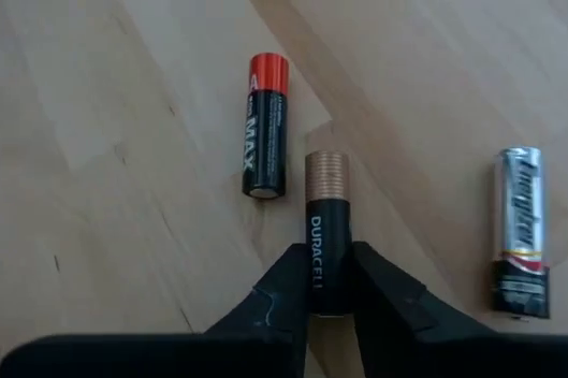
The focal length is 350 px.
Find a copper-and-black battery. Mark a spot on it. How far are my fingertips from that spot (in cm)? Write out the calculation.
Where the fingertips would meet: at (328, 255), depth ≈ 10.9 cm
Copper-and-black battery: at (326, 232), depth ≈ 9.8 cm
Ahead = object depth - fingertip depth = 9.8 - 10.9 = -1.1 cm
Right of the fingertips ≈ -0.2 cm
Down from the fingertips ≈ -0.8 cm
Total distance = √(ahead² + right² + down²) = √((-1.1)² + (-0.2)² + (-0.8)²) = 1.4 cm
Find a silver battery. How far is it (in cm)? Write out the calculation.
Location: (521, 232)
Opposite edges: (520, 147), (520, 317)
Span in the image = 317 - 147 = 170 px
Real span ≈ 4.7 cm
Distance = focal length · real span / span in the image = 350 · 4.7 / 170 = 9.7 cm
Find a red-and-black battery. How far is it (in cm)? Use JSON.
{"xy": [265, 127], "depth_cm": 10.7}
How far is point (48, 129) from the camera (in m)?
0.13
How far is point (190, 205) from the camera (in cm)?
11.4
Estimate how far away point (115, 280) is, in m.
0.11
